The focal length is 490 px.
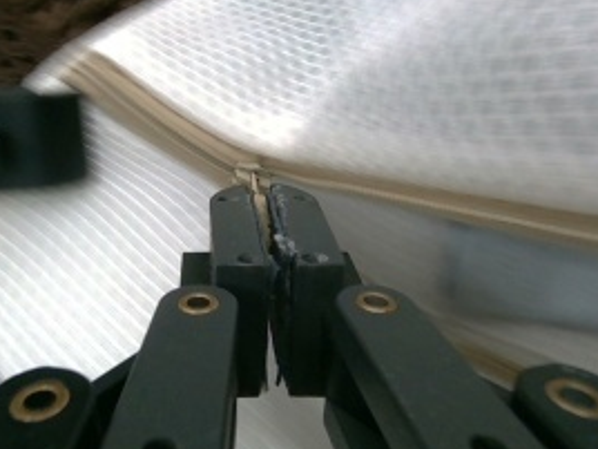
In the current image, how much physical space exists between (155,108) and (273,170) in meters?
0.033

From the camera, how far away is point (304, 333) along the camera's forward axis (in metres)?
0.080

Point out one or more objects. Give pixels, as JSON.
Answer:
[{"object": "beige zipper", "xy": [449, 197]}, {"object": "bag", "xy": [485, 68]}]

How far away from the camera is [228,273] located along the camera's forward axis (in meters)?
0.076

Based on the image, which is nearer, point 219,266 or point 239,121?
point 219,266

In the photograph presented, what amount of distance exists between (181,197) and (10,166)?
40mm

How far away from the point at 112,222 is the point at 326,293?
0.073 m

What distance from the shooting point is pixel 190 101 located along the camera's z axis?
0.367ft

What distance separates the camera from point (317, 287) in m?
0.078

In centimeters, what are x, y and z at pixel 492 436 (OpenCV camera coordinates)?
(1.9, 2.1, 5.3)

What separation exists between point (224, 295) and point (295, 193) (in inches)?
1.32

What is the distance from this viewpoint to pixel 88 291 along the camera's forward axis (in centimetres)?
13.2

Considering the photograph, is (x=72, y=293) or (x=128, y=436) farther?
(x=72, y=293)

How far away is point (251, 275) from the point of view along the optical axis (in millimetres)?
77

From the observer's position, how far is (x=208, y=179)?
0.375ft

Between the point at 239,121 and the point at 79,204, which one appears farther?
the point at 79,204

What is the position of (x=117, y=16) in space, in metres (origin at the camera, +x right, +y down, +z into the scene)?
(-0.070, -0.080, 0.177)

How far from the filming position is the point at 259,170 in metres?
0.108
